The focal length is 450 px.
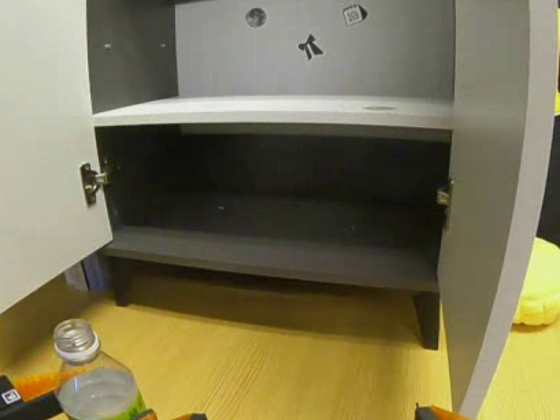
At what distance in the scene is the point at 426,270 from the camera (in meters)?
0.537

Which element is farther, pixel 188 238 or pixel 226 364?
pixel 188 238

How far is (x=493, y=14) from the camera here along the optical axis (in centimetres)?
23.7

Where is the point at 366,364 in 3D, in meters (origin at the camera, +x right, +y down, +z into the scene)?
(0.110, 0.225, 0.519)

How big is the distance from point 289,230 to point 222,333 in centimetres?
20.2

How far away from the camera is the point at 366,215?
0.702 m

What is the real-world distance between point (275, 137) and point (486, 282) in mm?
558

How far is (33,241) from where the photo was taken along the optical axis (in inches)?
18.23

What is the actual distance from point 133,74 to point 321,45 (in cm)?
29.3

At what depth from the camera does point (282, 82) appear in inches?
26.62

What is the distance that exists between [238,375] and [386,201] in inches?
16.52

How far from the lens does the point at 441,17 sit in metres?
0.564

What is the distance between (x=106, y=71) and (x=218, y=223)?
0.320 m

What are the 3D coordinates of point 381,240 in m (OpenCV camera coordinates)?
(0.148, 0.050, 0.623)

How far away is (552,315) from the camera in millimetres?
519

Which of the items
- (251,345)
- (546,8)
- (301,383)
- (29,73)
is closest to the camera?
(546,8)

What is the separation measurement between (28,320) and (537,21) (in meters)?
0.785

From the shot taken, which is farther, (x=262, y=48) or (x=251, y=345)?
(x=262, y=48)

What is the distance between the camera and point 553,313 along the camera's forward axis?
517 mm

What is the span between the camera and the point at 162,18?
0.650m

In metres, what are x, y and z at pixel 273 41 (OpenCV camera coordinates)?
(-0.014, -0.308, 0.655)

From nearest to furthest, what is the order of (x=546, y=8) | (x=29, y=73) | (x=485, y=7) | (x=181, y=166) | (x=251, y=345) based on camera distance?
(x=546, y=8)
(x=485, y=7)
(x=29, y=73)
(x=251, y=345)
(x=181, y=166)

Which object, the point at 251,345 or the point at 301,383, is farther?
the point at 251,345
